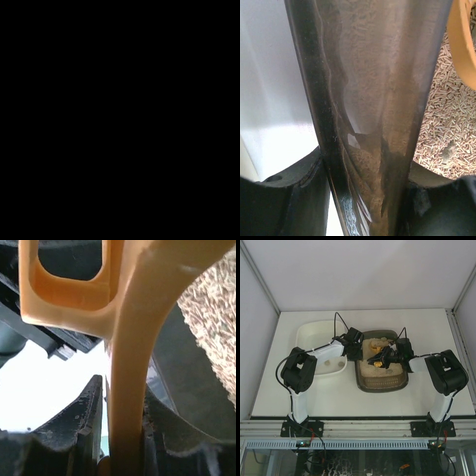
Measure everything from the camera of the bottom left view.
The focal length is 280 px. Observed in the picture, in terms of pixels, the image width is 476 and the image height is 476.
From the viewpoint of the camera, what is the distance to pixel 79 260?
15.6 cm

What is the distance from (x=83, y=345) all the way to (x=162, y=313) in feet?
0.334

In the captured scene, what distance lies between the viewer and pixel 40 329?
158 mm

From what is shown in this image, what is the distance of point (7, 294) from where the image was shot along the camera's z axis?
0.151 metres

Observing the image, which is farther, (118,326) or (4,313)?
(4,313)

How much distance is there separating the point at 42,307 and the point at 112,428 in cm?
4.6

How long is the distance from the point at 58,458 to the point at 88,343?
0.415ft

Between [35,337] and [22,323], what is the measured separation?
1.1 cm

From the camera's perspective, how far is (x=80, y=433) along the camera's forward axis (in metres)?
0.081

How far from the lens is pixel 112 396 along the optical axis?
7.9 cm

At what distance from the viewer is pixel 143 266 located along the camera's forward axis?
0.194ft

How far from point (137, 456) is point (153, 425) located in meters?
0.011

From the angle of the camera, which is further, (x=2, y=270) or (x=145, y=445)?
(x=2, y=270)

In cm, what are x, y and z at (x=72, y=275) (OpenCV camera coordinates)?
(-2.6, -4.8, 16.1)

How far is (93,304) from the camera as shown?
10.4 centimetres

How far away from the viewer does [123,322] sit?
70 mm

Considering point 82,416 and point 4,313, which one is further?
point 4,313

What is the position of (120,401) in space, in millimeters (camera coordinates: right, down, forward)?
(1, 12, 79)

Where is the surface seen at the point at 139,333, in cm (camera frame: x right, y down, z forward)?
(0.5, -0.6, 7.1)

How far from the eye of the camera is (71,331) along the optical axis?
0.521 ft

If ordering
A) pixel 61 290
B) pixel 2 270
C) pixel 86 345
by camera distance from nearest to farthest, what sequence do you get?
pixel 61 290, pixel 2 270, pixel 86 345

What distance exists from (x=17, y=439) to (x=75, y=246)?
0.137 m

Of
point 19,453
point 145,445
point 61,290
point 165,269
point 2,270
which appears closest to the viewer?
point 19,453
